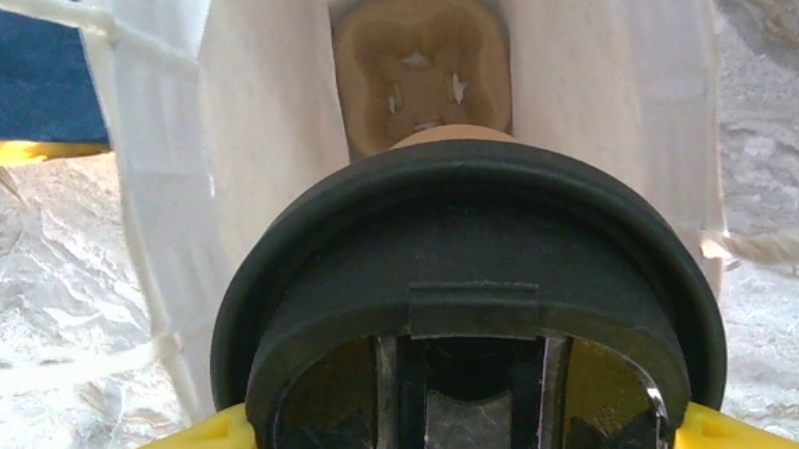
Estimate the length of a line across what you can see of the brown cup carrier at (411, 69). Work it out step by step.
Actual span ~ 10.9 cm
Endpoints: (337, 83), (506, 52)
Span in the image = sqrt((506 - 337)**2 + (83 - 52)**2) = 172 px
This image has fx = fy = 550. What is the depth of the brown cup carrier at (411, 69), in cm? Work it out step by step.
Depth = focal length * actual span / span in the image = 550 * 10.9 / 172 = 34.9 cm
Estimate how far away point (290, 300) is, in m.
0.079
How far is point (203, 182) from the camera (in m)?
0.165
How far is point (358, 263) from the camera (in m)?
0.076
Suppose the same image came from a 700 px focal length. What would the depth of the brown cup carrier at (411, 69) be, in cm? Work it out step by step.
Depth = focal length * actual span / span in the image = 700 * 10.9 / 172 = 44.4 cm
